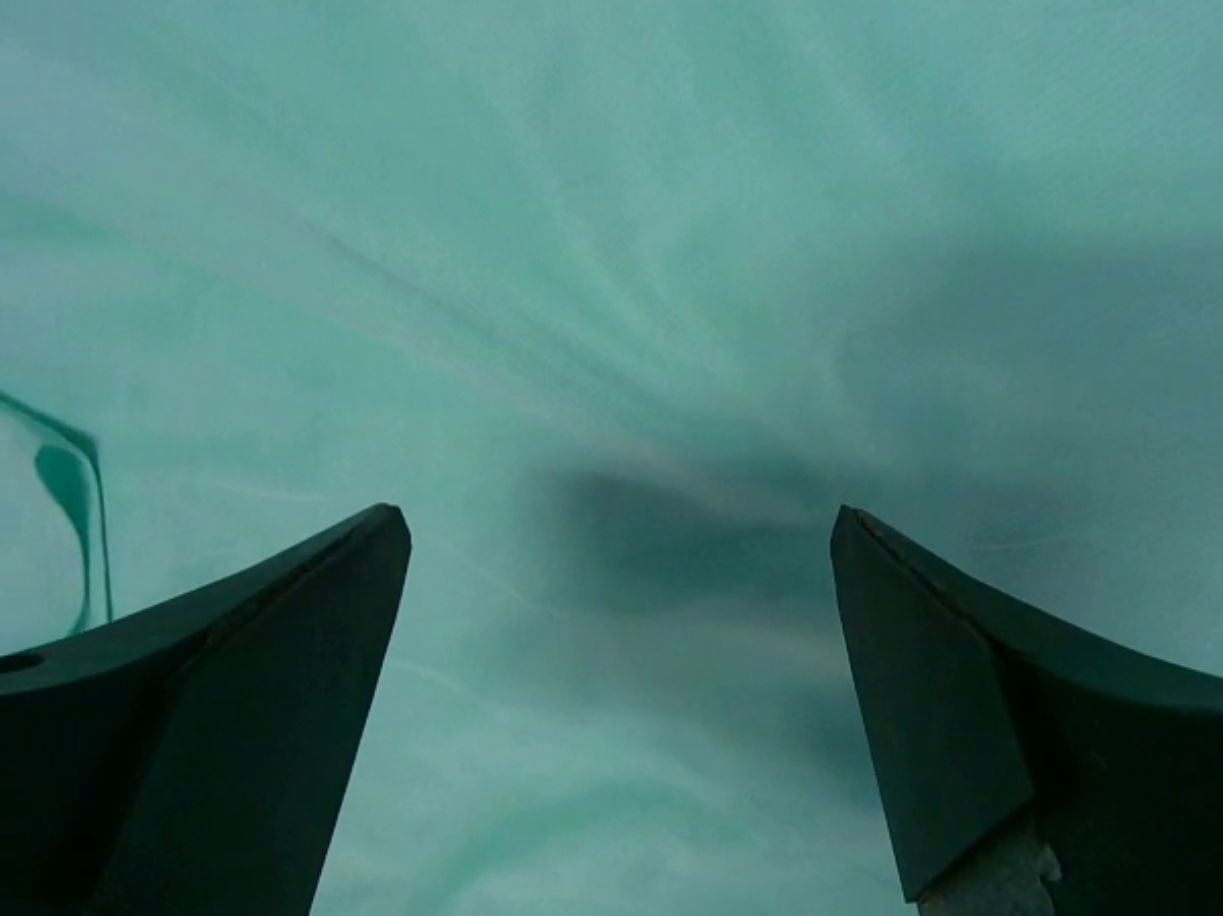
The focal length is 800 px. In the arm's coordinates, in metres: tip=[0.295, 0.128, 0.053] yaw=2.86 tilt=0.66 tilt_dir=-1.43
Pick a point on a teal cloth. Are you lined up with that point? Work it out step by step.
Teal cloth: pixel (617, 255)
Where the gripper would land if lowered straight down: (680, 460)
Gap right in the image ≈ -0.015 m
Gap up in the image ≈ 0.047 m
Image right, in the arm's axes = (cos(yaw), sin(yaw)) = (cos(2.86), sin(2.86)) = (-0.961, 0.278)
Image up, in the arm's axes = (-sin(yaw), cos(yaw)) = (-0.278, -0.961)
Move = gap right × image right + gap up × image up = -0.015 × (-0.961, 0.278) + 0.047 × (-0.278, -0.961) = (0.001, -0.049) m
Goal = tip + move = (0.295, 0.128) + (0.001, -0.049) = (0.296, 0.079) m
Distance to move = √(0.001² + (-0.049)²) = 0.049 m
Lined up (within 0.02 m)? 0.049 ≥ 0.02, so no
